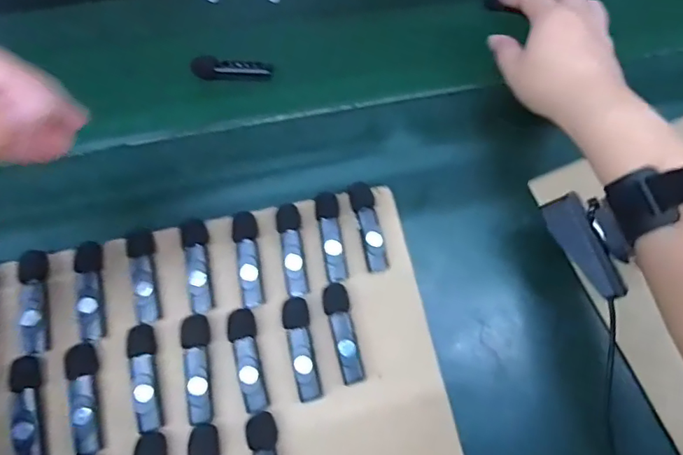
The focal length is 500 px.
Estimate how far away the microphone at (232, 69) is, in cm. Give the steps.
Edges: (190, 68), (273, 68)
Actual size across the view ≈ 7.3 cm
Size in pixels = 273 - 190 = 83 px
Distance = focal length * actual size / size in pixels = 500 * 7.3 / 83 = 44.0 cm
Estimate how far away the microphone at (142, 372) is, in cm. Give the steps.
Edges: (139, 325), (151, 432)
Actual size across the view ≈ 6.9 cm
Size in pixels = sqrt((151 - 139)^2 + (432 - 325)^2) = 108 px
Distance = focal length * actual size / size in pixels = 500 * 6.9 / 108 = 31.9 cm
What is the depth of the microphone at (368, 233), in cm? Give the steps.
Edges: (358, 183), (380, 272)
Actual size across the view ≈ 6.8 cm
Size in pixels = sqrt((380 - 358)^2 + (272 - 183)^2) = 92 px
Distance = focal length * actual size / size in pixels = 500 * 6.8 / 92 = 37.0 cm
